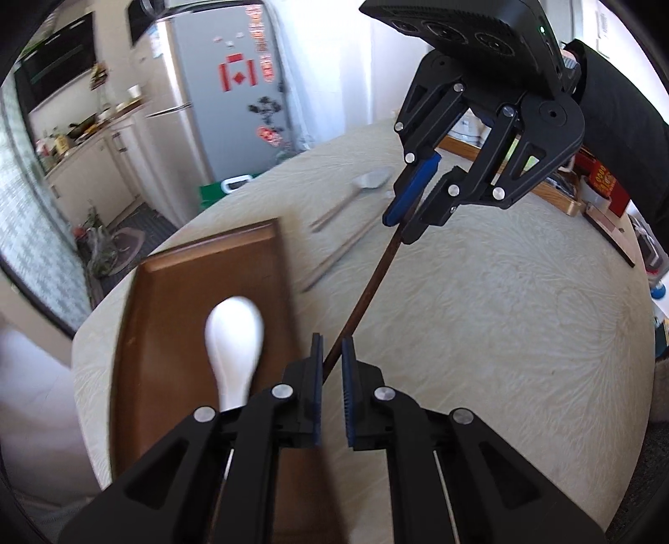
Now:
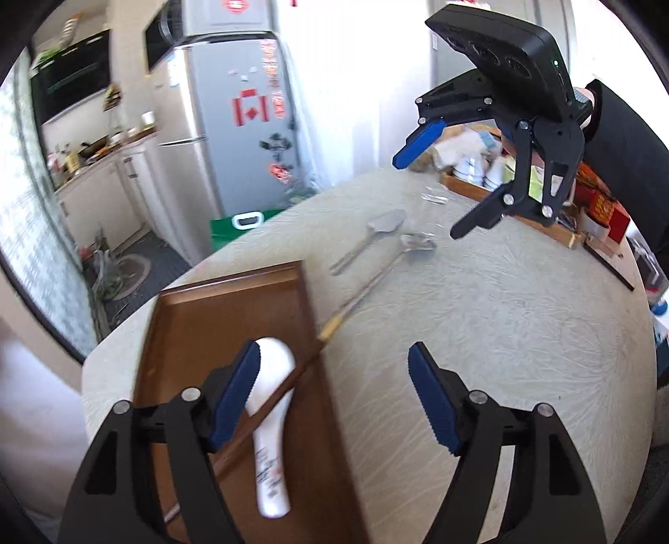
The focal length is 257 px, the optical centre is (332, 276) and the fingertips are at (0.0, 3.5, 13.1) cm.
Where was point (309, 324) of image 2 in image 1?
[283, 283]
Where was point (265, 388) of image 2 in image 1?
[231, 349]
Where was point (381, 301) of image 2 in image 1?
[362, 258]
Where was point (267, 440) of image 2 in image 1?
[232, 403]
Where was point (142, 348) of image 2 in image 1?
[122, 318]
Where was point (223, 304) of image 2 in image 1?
[199, 267]
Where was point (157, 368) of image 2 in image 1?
[137, 336]
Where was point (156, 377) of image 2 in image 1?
[138, 346]
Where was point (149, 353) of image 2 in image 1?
[129, 322]
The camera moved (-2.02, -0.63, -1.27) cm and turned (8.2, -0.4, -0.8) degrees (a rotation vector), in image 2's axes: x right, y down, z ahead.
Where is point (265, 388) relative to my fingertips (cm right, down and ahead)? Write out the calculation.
Same point in image 1: (231, 349)
Lens distortion: small
Corrected for the turn = (231, 349) rotated by (-8.2, 0.4, 0.8) degrees = (226, 389)
Shift in x = 226 − 265 = -39 px
Pixels from centre = 226 − 332 = -106 px
Depth = (focal length × move right − pixels from centre × move ahead) / shift = (257 × (-2.02) − (-106) × (-1.27)) / (-39) = (-519.14 − 134.62) / (-39) = -653.76 / (-39) = 16.8 cm
Right of the camera ≈ -4.8 cm
Down from the camera ≈ 8.0 cm
Offset = (right, down, depth) − fingertips = (-4.8, 8.0, 16.8) − (0.0, 3.5, 13.1) = (-4.8, 4.5, 3.7) cm
Would the fingertips close on that exact spot? no
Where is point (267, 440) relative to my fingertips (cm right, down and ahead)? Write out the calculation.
Same point in image 1: (232, 403)
Lens distortion: too large to triangulate
Depth by eye ≈ 14.4 cm
Right of the camera ≈ -4.4 cm
Down from the camera ≈ 11.1 cm
Offset = (right, down, depth) − fingertips = (-4.4, 11.1, 14.4) − (0.0, 3.5, 13.1) = (-4.4, 7.6, 1.3) cm
Would the fingertips close on that exact spot? no
